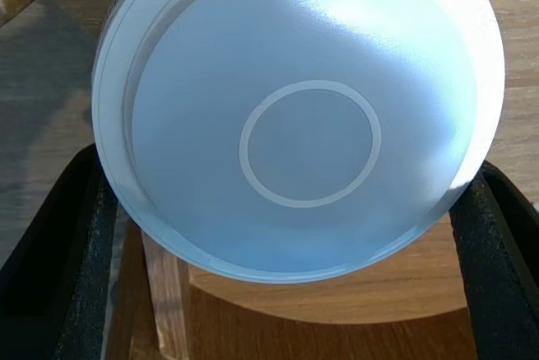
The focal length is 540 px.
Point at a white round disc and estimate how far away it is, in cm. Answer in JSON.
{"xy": [298, 81], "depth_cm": 9.3}
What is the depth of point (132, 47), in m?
0.091
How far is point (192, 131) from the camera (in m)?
0.097
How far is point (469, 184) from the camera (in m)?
0.109
